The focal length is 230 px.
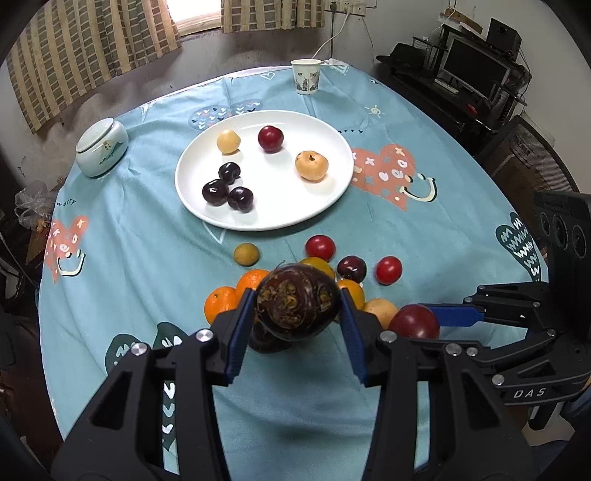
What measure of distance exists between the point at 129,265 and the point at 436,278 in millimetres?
397

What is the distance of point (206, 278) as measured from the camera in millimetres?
242

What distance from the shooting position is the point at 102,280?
0.740 feet

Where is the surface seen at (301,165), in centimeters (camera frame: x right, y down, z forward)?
(0.8, -9.2, 29.0)

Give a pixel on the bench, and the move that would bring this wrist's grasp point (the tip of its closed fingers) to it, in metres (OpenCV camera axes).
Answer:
(140, 252), offset (-0.207, -0.012, 0.121)

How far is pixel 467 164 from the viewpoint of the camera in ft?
1.161

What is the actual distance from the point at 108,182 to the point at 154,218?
18.5 cm

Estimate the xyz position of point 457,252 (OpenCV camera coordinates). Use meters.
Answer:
(0.227, 0.025, 0.260)

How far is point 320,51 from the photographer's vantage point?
0.905 metres

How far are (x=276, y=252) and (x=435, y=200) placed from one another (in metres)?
0.257

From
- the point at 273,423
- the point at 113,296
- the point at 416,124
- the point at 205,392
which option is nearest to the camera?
the point at 205,392

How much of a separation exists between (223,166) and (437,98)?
3.683 feet

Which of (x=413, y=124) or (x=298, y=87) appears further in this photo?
(x=298, y=87)

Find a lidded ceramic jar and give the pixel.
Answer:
(101, 152)

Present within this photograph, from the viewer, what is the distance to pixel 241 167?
325 millimetres

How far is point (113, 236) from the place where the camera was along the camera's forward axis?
259mm

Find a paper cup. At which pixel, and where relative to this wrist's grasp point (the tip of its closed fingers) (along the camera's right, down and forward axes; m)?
[306, 77], offset (0.024, -0.393, 0.296)

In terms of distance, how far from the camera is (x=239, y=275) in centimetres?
24.4

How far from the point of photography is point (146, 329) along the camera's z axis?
0.665 ft

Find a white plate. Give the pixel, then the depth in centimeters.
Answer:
[289, 197], 29.4 centimeters

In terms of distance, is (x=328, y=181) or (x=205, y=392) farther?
(x=328, y=181)
